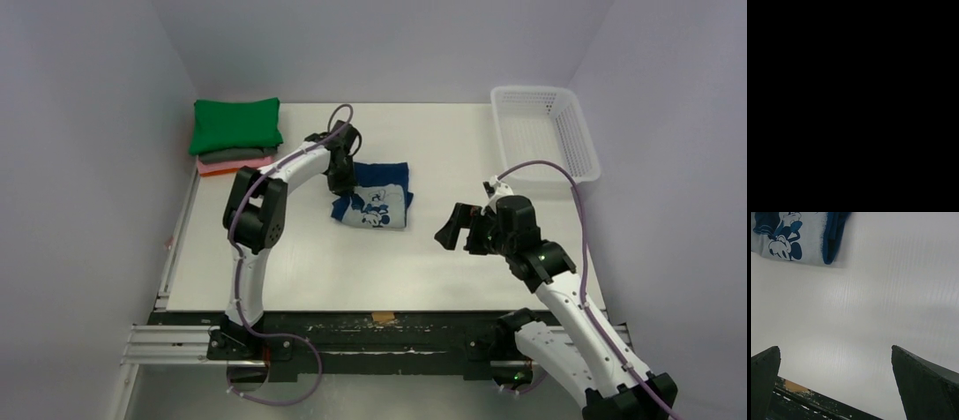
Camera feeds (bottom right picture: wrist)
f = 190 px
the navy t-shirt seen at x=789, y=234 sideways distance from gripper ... left: 7 cm
